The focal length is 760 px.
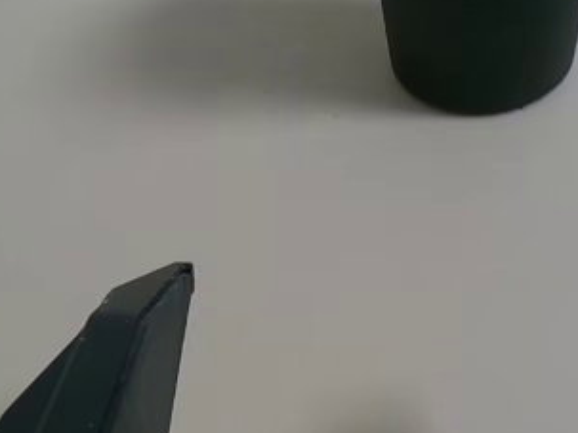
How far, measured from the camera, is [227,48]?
0.953 feet

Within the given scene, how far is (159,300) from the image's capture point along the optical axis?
108 mm

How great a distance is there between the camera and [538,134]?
0.228 m

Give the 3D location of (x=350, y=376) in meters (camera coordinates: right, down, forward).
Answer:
(0.016, 0.042, 0.196)

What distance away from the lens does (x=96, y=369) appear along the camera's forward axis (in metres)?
0.092

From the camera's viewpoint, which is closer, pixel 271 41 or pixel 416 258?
pixel 416 258

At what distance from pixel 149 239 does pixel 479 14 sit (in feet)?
0.392

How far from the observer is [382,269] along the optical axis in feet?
0.702

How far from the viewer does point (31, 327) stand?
0.741 feet

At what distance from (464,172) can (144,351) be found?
0.498 ft

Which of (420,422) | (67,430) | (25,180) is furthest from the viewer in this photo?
(25,180)

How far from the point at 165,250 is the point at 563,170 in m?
0.122

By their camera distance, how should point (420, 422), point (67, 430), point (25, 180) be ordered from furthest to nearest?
point (25, 180) > point (420, 422) > point (67, 430)

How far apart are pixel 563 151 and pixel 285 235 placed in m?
0.088

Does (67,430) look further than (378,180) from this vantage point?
No

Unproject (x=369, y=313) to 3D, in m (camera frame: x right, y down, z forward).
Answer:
(0.022, 0.027, 0.206)

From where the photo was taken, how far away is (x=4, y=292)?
9.30 inches

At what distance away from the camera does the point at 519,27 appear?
209 mm

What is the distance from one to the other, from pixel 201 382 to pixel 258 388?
17 millimetres

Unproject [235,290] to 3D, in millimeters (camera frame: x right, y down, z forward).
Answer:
(-16, 22, 223)

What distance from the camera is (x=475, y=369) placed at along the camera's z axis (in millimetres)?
187

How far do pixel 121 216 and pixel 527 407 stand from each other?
0.463 feet
